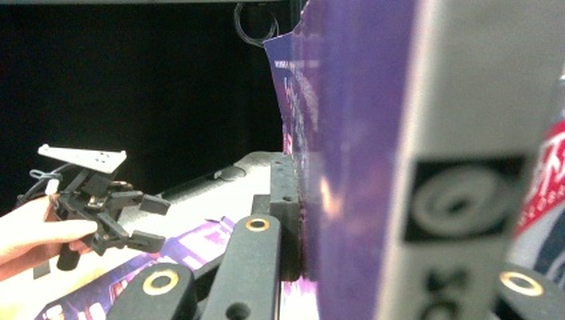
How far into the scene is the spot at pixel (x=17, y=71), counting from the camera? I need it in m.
1.002 metres
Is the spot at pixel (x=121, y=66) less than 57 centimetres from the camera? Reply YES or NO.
NO
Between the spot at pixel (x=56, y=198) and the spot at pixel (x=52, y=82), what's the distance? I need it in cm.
101.3 centimetres
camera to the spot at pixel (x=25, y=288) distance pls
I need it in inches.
15.7 inches
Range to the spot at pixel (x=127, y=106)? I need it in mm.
1289 millimetres
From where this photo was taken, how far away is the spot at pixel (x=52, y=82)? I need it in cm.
107.7 centimetres
